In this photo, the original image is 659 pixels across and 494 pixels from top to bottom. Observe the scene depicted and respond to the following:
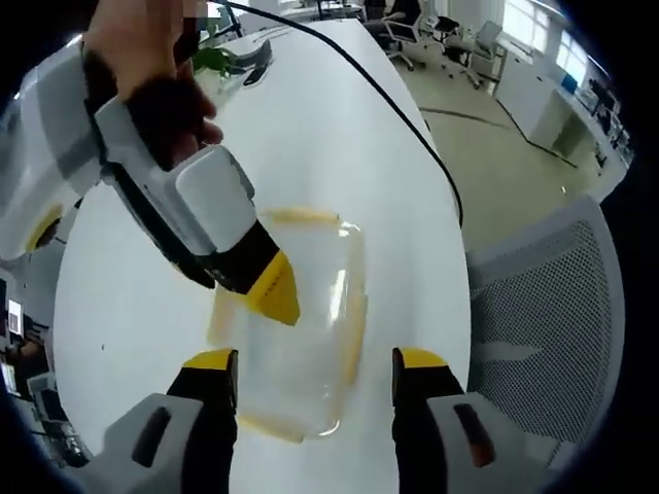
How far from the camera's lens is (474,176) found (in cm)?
115.0

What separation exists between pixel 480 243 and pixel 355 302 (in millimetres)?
1154

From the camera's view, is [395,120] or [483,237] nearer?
[395,120]

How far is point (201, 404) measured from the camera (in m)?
0.045

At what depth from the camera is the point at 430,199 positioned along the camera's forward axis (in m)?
0.249

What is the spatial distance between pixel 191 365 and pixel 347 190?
0.248m

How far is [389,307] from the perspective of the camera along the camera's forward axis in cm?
21.0

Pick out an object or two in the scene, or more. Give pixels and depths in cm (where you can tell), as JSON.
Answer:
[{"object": "clear food container", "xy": [293, 329]}, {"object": "white bench", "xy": [309, 134], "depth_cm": 31.7}]

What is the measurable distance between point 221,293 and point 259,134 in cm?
27.4

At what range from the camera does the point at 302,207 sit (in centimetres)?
26.6

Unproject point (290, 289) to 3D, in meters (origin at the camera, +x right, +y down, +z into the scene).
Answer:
(-0.015, 0.018, 0.096)

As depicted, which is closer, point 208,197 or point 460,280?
point 208,197

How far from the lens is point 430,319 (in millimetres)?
198

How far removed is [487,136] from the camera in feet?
4.198

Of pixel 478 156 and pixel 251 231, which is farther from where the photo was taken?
pixel 478 156

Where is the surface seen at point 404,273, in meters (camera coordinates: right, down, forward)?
(0.086, 0.026, 0.220)

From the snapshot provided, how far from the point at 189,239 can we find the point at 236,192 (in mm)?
22

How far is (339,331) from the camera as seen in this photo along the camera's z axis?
0.679 feet
